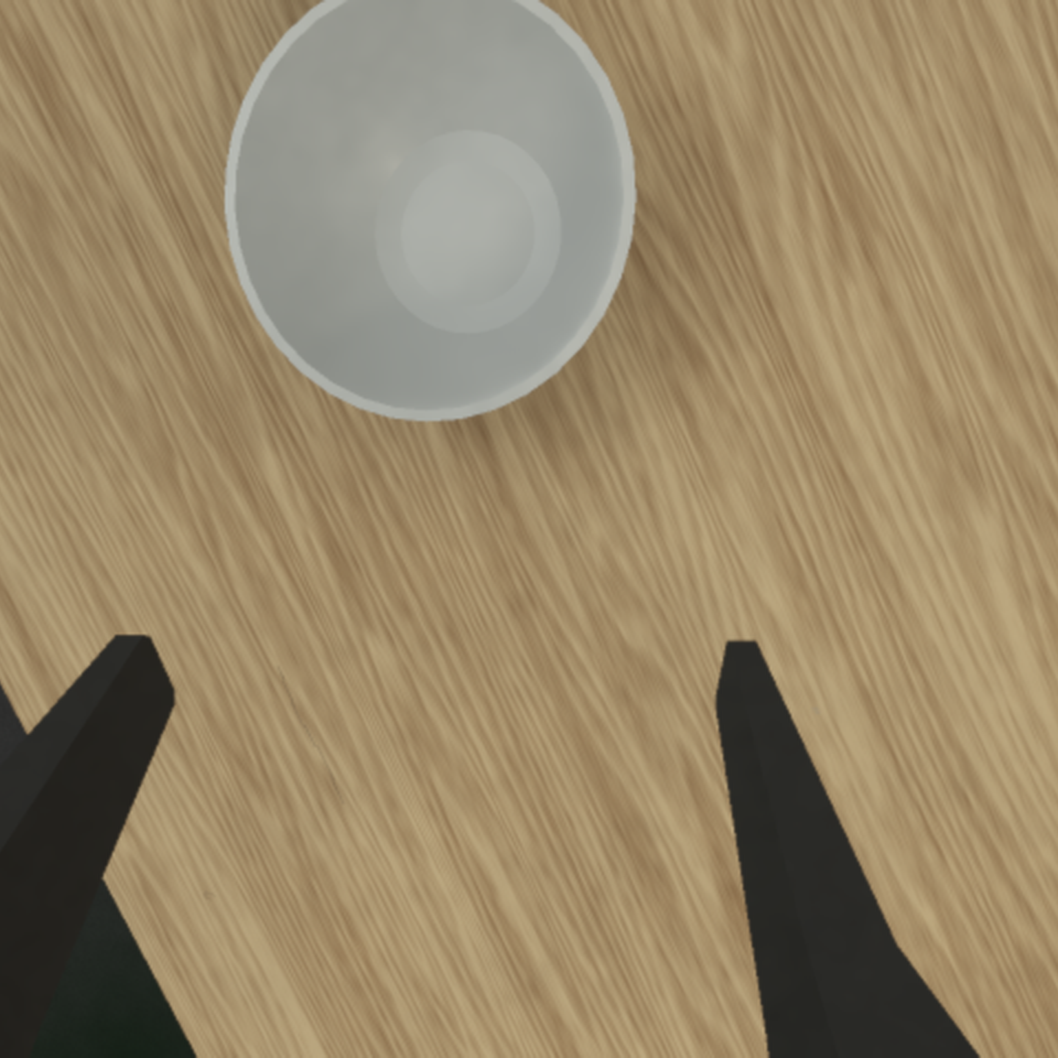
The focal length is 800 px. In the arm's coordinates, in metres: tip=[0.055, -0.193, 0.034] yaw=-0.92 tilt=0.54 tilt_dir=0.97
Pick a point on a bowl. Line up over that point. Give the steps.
Bowl: pixel (430, 201)
Going straight down, the gripper lands at: (576, 531)
Error right in the picture ≈ -0.047 m
Error up in the picture ≈ 0.103 m
Picture right, in the arm's axes = (cos(yaw), sin(yaw)) = (cos(-0.92), sin(-0.92)) = (0.606, -0.796)
Picture up, in the arm's axes = (-sin(yaw), cos(yaw)) = (0.796, 0.606)
Move = error right × picture right + error up × picture up = -0.047 × (0.606, -0.796) + 0.103 × (0.796, 0.606) = (0.054, 0.100) m
Goal = tip + move = (0.055, -0.193) + (0.054, 0.100) = (0.109, -0.093) m
Length of the move = √(0.054² + 0.100²) = 0.114 m
Already lined up (within 0.02 m)? 0.114 ≥ 0.02, so no
